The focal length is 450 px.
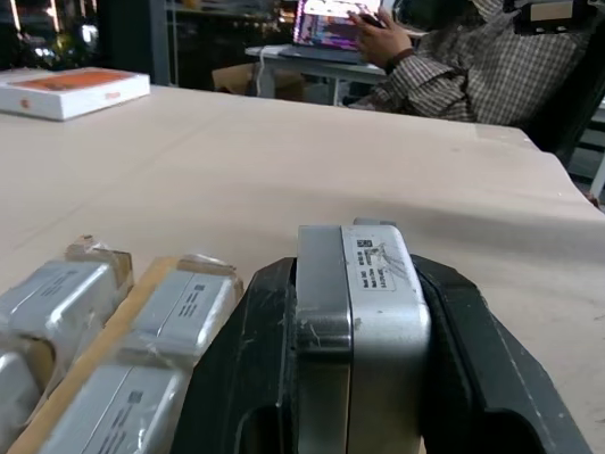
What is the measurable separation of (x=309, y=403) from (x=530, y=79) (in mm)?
893

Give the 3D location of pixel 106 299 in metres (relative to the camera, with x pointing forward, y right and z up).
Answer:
(0.159, -0.070, -0.026)

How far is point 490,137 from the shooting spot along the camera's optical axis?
58.6 cm

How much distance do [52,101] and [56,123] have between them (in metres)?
0.02

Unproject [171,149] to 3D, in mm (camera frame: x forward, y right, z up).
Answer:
(431, -126, 74)

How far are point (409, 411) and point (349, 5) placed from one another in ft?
4.96

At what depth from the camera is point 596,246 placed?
31.2 cm

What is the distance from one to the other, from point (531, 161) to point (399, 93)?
1.459 ft

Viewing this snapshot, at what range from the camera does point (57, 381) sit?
12.9 cm

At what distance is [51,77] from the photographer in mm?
556

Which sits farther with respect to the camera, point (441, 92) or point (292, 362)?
point (441, 92)

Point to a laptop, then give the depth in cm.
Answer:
(332, 21), 142.0 cm

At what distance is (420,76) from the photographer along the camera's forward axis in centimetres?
86.7

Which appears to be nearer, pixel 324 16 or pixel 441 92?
pixel 441 92

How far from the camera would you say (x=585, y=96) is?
0.79 metres

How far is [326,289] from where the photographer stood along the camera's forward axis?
0.07m

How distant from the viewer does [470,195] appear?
0.38m

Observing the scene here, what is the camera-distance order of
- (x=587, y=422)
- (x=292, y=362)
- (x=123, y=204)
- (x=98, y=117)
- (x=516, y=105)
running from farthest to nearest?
(x=516, y=105)
(x=98, y=117)
(x=123, y=204)
(x=587, y=422)
(x=292, y=362)
